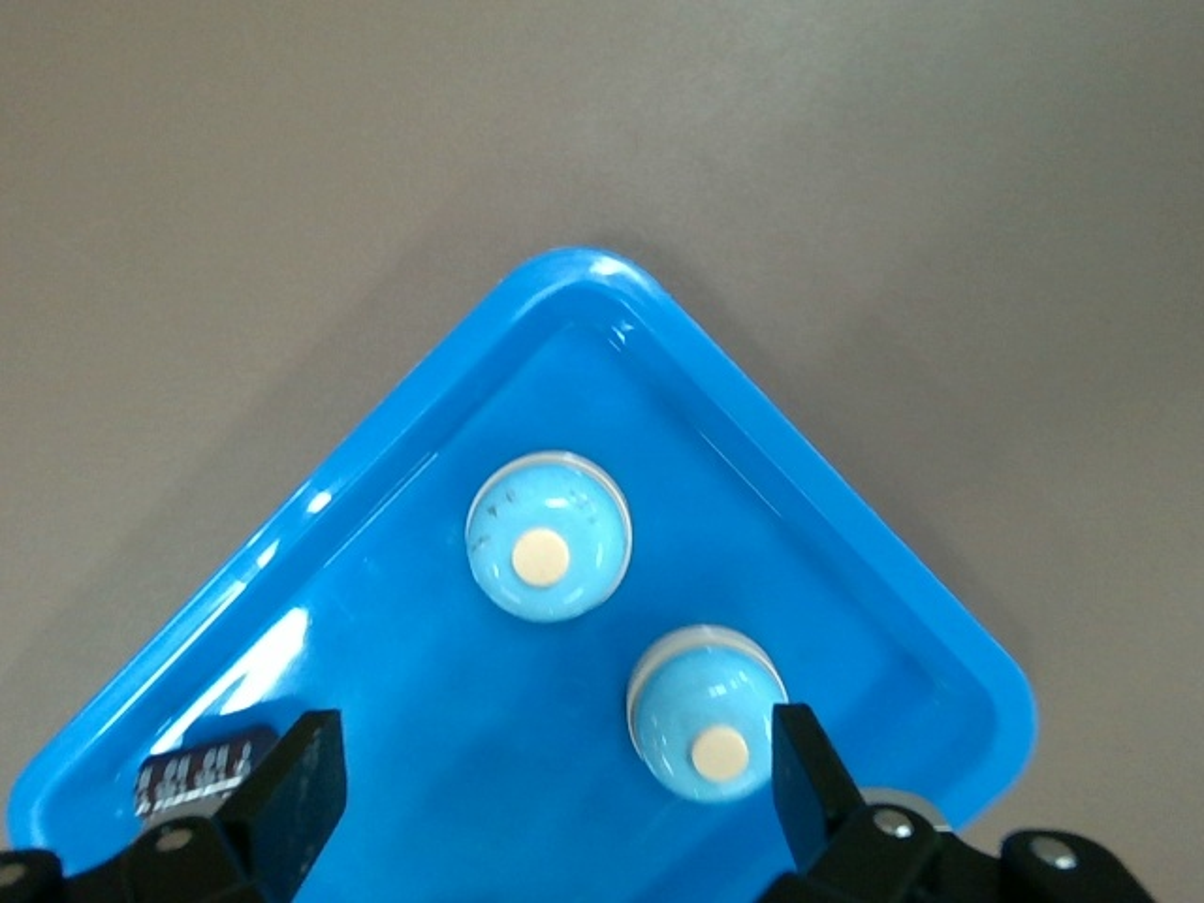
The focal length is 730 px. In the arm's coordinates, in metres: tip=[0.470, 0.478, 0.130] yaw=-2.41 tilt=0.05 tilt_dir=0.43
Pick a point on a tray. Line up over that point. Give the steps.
Tray: at (503, 785)
Going straight down, the gripper lands at: (587, 593)
Offset right in the picture: about -0.040 m
Offset up in the picture: about -0.093 m
Picture right, in the arm's axes = (cos(yaw), sin(yaw)) = (cos(-2.41), sin(-2.41)) = (-0.744, -0.668)
Picture up, in the arm's axes = (-sin(yaw), cos(yaw)) = (0.668, -0.744)
Move = offset right * picture right + offset up * picture up = -0.040 * (-0.744, -0.668) + (-0.093) * (0.668, -0.744) = (-0.032, 0.096) m
Target = tip + move = (0.470, 0.478) + (-0.032, 0.096) = (0.438, 0.574) m
Length of the move = sqrt((-0.032)^2 + 0.096^2) = 0.101 m
Already lined up (within 0.02 m)? 0.101 >= 0.02, so no
